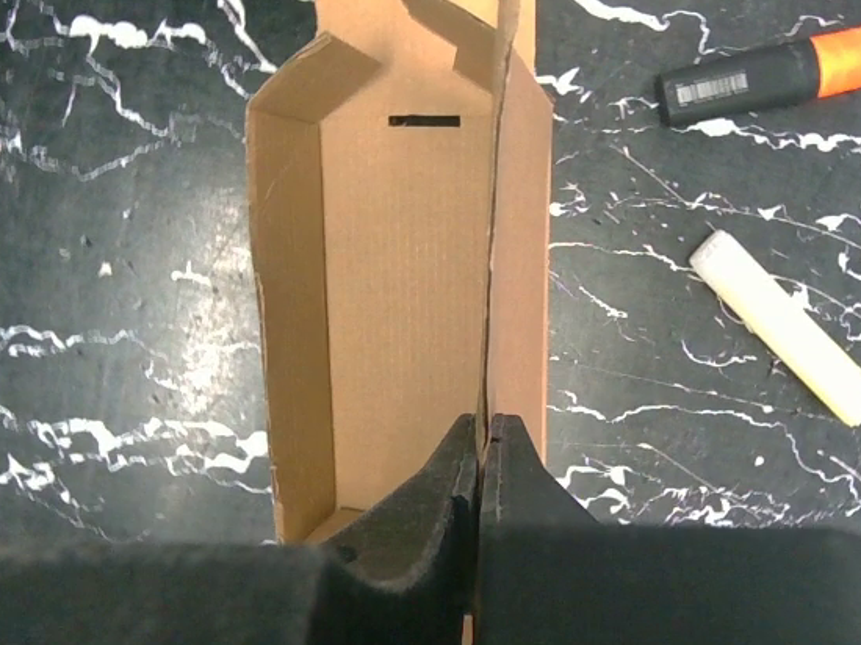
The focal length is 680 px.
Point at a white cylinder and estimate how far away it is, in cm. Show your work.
Position in the image: (727, 266)
Edges: (768, 347), (804, 312)
Size in the image = √((804 - 768)² + (347 - 312)²) = 50 px
Physical size ≈ 2.3 cm
Depth = focal length · physical size / size in the image = 680 · 2.3 / 50 = 31.3 cm
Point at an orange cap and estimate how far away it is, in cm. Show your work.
Position in the image: (850, 50)
Edges: (842, 32), (854, 88)
Size in the image = √((854 - 842)² + (88 - 32)²) = 57 px
Physical size ≈ 2.6 cm
Depth = focal length · physical size / size in the image = 680 · 2.6 / 57 = 31.0 cm
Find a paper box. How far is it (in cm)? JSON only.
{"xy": [398, 122], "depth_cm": 28.6}
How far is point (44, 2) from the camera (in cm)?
27.4
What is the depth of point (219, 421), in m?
0.303
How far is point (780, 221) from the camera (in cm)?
33.0
